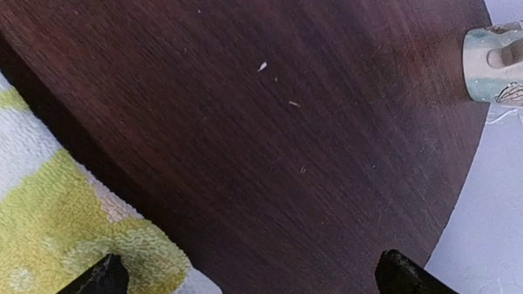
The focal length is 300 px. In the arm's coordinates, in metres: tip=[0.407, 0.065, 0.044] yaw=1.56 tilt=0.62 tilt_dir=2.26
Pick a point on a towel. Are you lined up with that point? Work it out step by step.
Towel: at (44, 220)
Where the gripper would land if lowered straight down: (217, 240)
Gap right in the image ~ -0.068 m
Gap up in the image ~ 0.021 m
Image right, in the arm's axes = (cos(yaw), sin(yaw)) = (cos(1.56), sin(1.56)) = (0.011, 1.000)
Image up, in the arm's axes = (-sin(yaw), cos(yaw)) = (-1.000, 0.011)
Move = gap right * image right + gap up * image up = -0.068 * (0.011, 1.000) + 0.021 * (-1.000, 0.011) = (-0.022, -0.068) m
New position = tip + move = (0.407, 0.065) + (-0.022, -0.068) = (0.385, -0.003) m
Length of the move = sqrt((-0.022)**2 + (-0.068)**2) = 0.071 m
Lined up (within 0.02 m)? 0.071 >= 0.02, so no
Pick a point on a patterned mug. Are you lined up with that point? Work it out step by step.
Patterned mug: at (492, 50)
Where the gripper would land if lowered straight down: (217, 240)
Gap right in the image ~ 0.242 m
Gap up in the image ~ 0.106 m
Image right, in the arm's axes = (cos(yaw), sin(yaw)) = (cos(1.56), sin(1.56)) = (0.011, 1.000)
Image up, in the arm's axes = (-sin(yaw), cos(yaw)) = (-1.000, 0.011)
Move = gap right * image right + gap up * image up = 0.242 * (0.011, 1.000) + 0.106 * (-1.000, 0.011) = (-0.103, 0.243) m
New position = tip + move = (0.407, 0.065) + (-0.103, 0.243) = (0.304, 0.308) m
Length of the move = sqrt((-0.103)**2 + 0.243**2) = 0.264 m
Lined up (within 0.02 m)? 0.264 >= 0.02, so no
